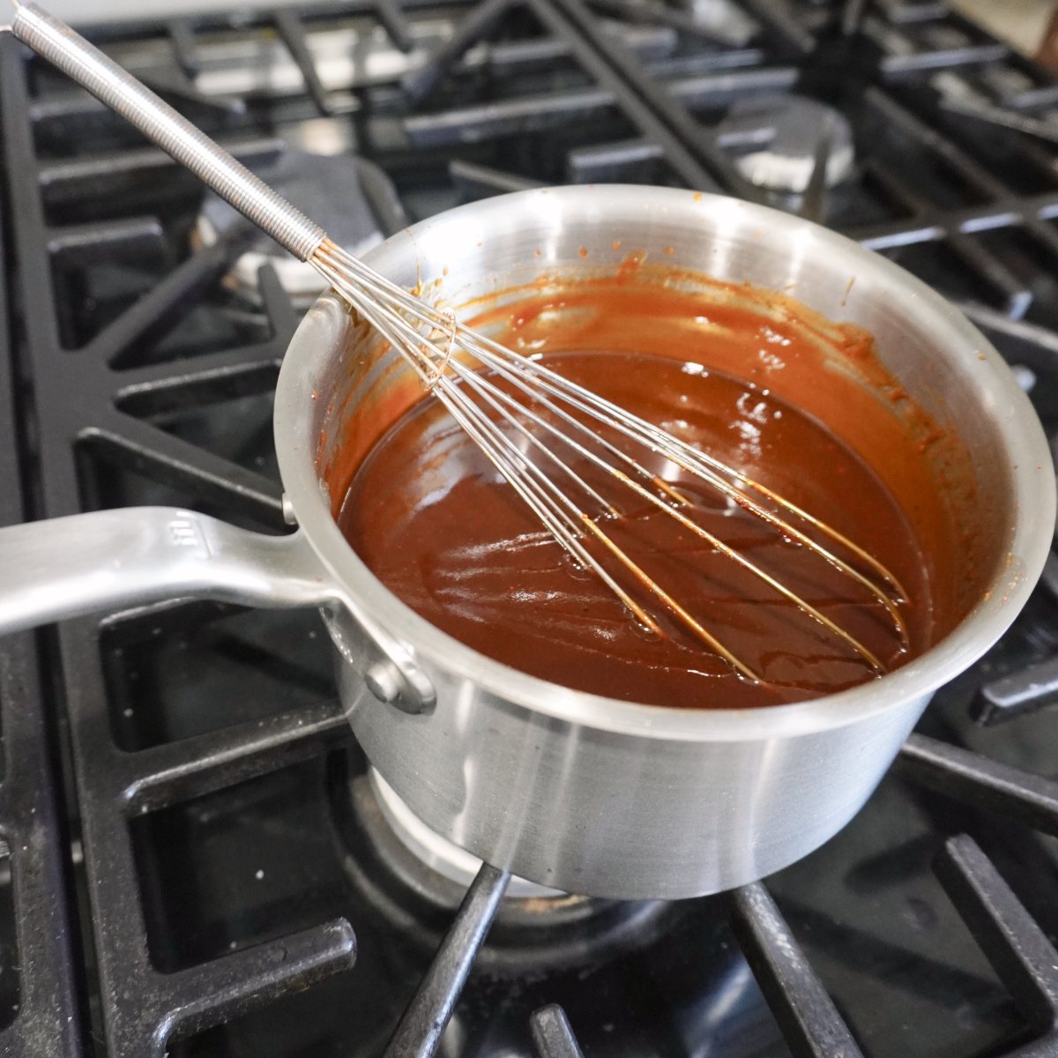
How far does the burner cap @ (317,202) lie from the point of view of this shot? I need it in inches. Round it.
16 inches
